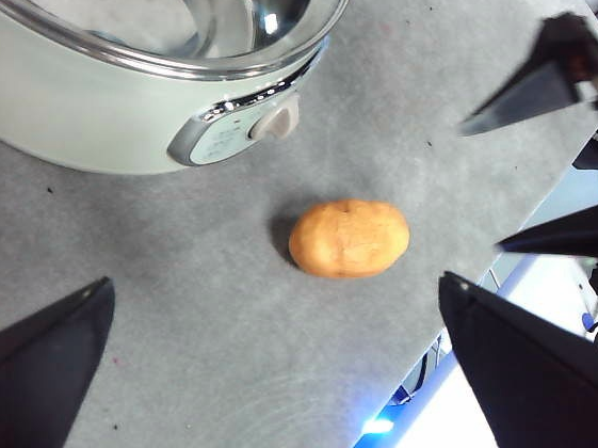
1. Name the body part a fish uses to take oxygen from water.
Its gills
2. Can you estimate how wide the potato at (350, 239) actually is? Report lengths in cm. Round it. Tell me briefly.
A gripper closing on the potato at (350, 239) needs an opening of about 6 centimeters.
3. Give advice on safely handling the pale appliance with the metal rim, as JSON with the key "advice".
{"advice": "Make sure it is switched off and cool before touching the metal rim, and keep it level when moving it."}
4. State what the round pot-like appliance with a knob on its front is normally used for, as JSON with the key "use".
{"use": "cooking or heating food"}
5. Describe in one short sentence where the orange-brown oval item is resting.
It is resting on the grey surface, near the pale appliance with a knob.
